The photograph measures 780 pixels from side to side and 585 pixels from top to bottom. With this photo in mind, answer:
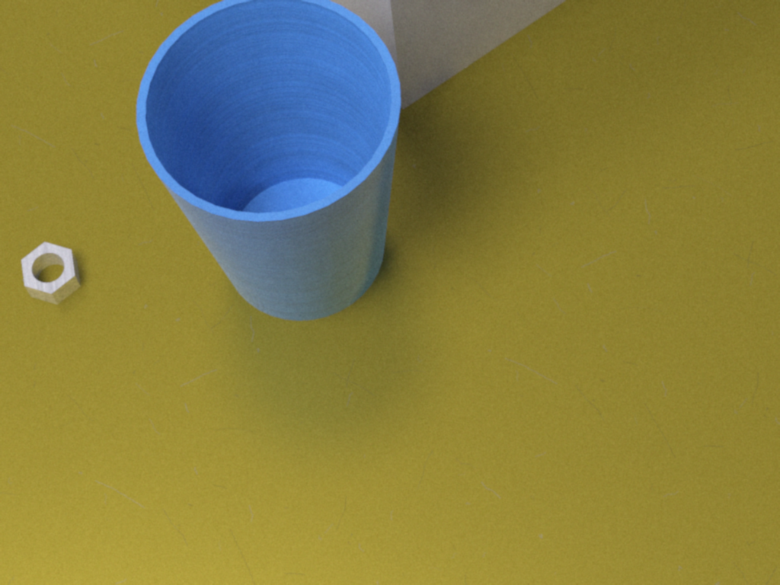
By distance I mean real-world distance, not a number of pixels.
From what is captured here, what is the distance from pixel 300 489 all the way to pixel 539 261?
0.125 metres

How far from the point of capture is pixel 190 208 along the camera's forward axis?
2.002 ft

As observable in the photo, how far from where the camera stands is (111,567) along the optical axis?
0.666 metres

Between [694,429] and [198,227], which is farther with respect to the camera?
[694,429]

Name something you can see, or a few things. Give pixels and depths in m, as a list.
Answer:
- cup (278,146): 0.703 m

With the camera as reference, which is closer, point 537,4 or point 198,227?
point 198,227

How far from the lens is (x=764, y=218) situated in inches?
27.80

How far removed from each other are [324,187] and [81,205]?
0.096 metres

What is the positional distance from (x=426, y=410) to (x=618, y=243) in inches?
3.86

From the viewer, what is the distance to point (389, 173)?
24.92 inches

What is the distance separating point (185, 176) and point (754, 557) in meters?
0.239

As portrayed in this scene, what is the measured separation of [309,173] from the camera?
71.9cm

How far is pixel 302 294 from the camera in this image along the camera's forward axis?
0.671 meters

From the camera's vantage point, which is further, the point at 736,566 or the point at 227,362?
the point at 227,362

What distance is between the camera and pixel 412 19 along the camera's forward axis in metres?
0.687

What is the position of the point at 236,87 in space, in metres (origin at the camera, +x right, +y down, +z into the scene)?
(-0.055, -0.073, 0.667)

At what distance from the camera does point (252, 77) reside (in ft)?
2.185

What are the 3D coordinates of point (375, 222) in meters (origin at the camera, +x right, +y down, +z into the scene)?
(-0.005, -0.024, 0.650)
